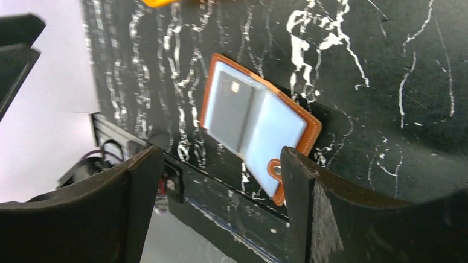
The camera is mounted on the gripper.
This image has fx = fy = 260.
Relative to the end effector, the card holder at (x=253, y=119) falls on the right.
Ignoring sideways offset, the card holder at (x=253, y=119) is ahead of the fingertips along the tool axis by 9.8 centimetres.
